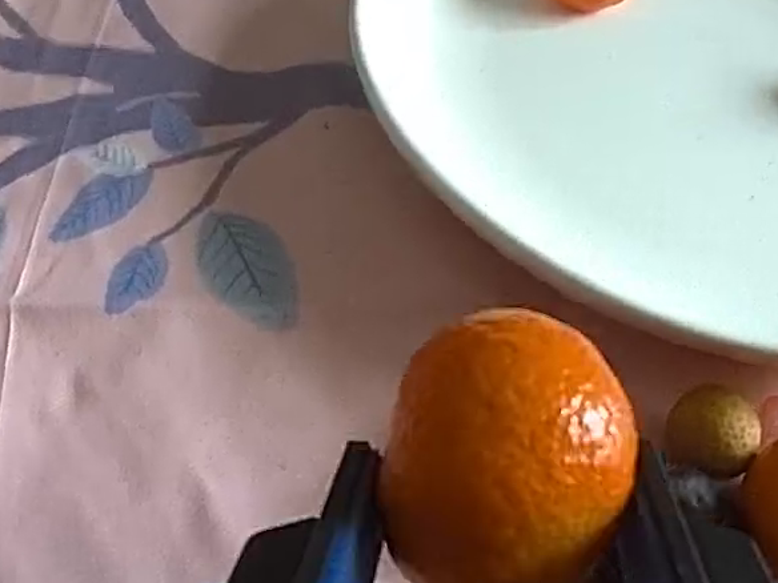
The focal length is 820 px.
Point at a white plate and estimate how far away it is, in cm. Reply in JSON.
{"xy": [662, 155], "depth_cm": 26.5}
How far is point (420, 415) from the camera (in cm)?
10.5
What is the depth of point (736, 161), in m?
0.268
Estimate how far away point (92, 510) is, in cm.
17.4
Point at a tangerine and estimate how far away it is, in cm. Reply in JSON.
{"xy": [506, 474], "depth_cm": 9.9}
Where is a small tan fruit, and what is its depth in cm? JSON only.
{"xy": [713, 431], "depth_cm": 18.9}
